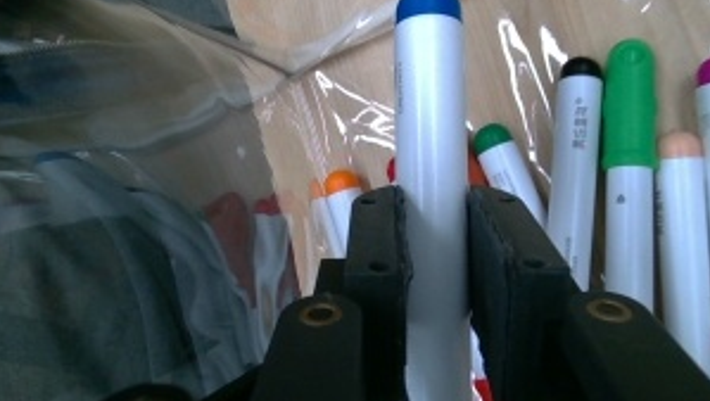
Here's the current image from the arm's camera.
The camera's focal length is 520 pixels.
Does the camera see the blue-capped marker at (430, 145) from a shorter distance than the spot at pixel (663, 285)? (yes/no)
yes
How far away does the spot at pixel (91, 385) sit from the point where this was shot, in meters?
roughly 0.239 meters
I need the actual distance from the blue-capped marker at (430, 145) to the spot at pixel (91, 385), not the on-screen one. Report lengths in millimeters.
roughly 207 millimeters
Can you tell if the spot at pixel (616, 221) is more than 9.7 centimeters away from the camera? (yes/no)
yes
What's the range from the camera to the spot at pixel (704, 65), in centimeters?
roughly 16.4 centimeters
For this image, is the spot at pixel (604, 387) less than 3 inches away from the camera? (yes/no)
yes
